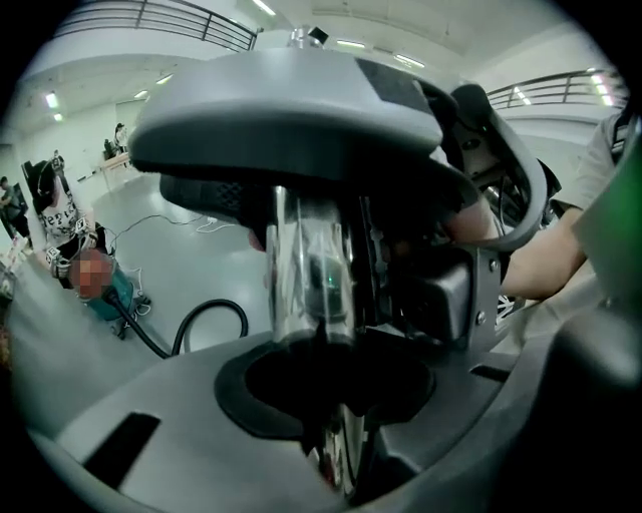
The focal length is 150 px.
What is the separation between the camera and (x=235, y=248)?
120.5cm

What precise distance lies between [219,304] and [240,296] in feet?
0.484

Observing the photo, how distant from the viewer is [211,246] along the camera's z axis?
1143 millimetres

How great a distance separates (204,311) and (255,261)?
53.4cm

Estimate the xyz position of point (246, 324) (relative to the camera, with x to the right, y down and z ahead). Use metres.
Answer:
(-0.445, 0.428, 0.810)

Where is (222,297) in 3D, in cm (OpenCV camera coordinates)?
(-65.3, 29.4, 88.8)

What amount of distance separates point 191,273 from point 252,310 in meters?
0.565

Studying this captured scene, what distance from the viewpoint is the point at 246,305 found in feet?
2.961

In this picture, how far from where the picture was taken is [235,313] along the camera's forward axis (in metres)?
0.842

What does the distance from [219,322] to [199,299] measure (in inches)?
8.81

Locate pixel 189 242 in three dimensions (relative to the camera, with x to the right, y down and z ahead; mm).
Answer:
(-1161, -89, 1097)

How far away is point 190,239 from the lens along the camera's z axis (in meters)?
1.123

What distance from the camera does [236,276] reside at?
3.384 ft

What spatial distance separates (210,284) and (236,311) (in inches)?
11.57

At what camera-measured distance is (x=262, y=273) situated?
1116 mm

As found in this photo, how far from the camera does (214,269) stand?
101.1 cm

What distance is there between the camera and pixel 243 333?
76.2 cm
